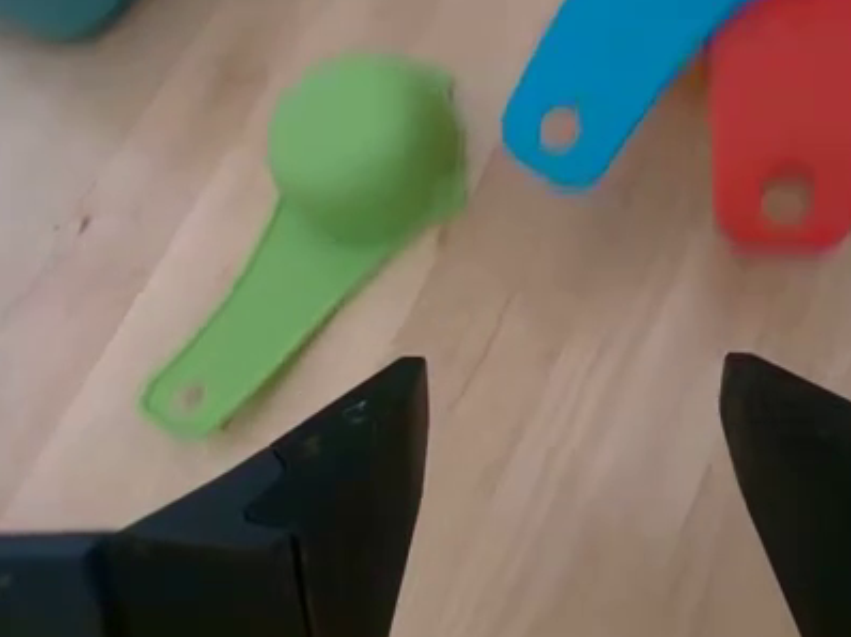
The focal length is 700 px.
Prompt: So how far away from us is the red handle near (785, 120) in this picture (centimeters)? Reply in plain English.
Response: It's 14.3 cm away.

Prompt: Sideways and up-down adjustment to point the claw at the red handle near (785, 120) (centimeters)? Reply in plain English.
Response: Jog 4.6 cm right and 3.6 cm up.

